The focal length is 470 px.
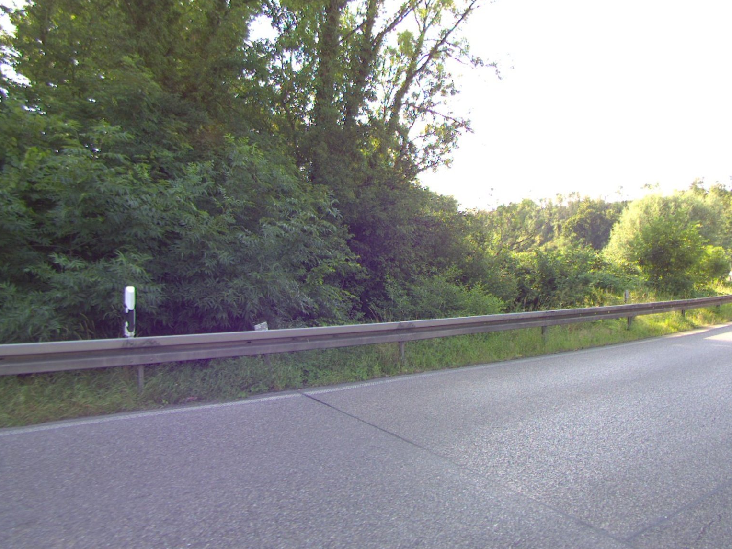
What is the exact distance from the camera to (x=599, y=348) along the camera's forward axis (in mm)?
9501

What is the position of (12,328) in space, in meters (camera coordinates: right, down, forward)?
(-4.09, 0.60, 5.25)

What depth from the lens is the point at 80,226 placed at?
23.8ft

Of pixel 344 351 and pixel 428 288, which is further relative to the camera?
pixel 428 288

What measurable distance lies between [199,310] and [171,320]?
2.41ft

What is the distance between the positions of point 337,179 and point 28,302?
11.5 m

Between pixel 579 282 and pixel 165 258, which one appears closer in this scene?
pixel 165 258

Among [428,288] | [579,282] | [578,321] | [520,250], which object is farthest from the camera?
[520,250]

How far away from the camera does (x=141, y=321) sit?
20.7 feet

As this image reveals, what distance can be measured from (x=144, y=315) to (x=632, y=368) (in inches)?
293

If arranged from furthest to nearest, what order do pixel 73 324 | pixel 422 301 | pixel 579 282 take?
pixel 579 282 → pixel 422 301 → pixel 73 324

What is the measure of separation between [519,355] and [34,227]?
829 centimetres

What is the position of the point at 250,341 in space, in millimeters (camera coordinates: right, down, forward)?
(-1532, 854, 6163)

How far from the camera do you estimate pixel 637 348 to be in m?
9.60

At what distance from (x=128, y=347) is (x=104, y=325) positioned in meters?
1.40

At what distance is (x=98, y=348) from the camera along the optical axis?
514 cm

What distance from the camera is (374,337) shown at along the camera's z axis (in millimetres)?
7298

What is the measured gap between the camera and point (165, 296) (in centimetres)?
664

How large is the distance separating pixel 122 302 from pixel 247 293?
1780 millimetres

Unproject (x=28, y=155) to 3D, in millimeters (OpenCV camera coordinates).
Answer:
(-5220, -1767, 7043)

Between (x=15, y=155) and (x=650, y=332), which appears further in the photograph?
(x=650, y=332)

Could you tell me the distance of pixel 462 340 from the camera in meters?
8.80

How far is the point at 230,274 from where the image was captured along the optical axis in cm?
780
